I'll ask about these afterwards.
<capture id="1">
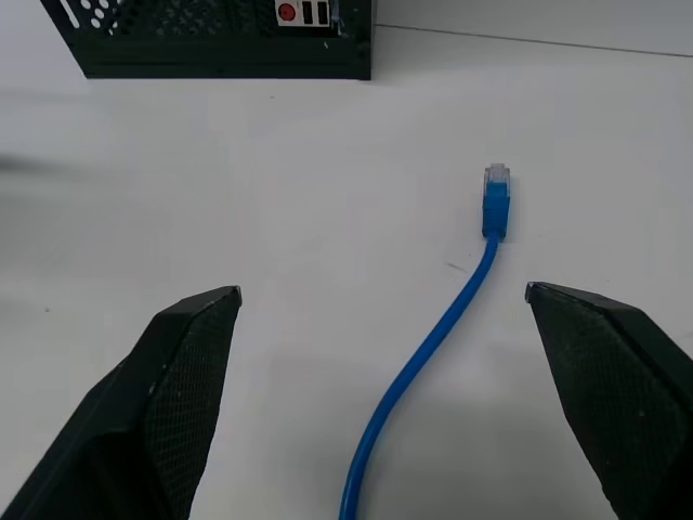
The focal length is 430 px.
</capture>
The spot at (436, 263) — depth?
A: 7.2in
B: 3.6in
A: 7.2in
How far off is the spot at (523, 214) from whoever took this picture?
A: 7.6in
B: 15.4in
A: 7.6in
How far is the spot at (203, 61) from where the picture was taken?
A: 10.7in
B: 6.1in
A: 10.7in
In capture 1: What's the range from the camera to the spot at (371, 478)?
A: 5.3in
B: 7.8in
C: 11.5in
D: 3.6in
A: 5.3in
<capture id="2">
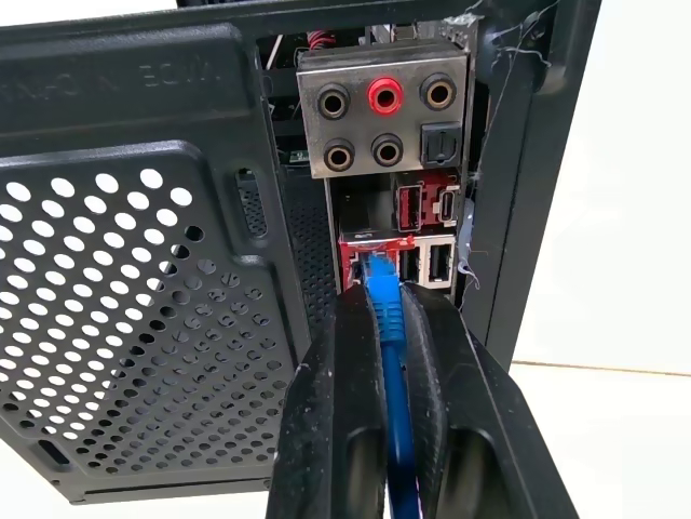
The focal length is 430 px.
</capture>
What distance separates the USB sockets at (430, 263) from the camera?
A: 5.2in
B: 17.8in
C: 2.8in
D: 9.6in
A: 5.2in
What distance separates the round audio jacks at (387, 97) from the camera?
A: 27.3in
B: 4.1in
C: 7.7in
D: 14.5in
B: 4.1in
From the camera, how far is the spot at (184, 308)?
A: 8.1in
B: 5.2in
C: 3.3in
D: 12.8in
B: 5.2in
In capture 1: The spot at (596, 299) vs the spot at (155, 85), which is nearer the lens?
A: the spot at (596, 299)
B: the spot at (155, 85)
A: the spot at (596, 299)
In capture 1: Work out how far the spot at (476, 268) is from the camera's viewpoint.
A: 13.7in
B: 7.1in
B: 7.1in
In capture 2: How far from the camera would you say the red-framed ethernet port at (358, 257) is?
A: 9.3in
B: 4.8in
B: 4.8in
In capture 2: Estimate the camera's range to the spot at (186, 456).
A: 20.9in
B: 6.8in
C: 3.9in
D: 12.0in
B: 6.8in
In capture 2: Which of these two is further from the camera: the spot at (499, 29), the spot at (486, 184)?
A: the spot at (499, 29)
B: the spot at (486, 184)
B: the spot at (486, 184)
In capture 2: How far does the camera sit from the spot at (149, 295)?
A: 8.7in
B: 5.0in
B: 5.0in
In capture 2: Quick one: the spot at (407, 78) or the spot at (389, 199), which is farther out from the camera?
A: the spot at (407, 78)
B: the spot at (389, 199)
B: the spot at (389, 199)
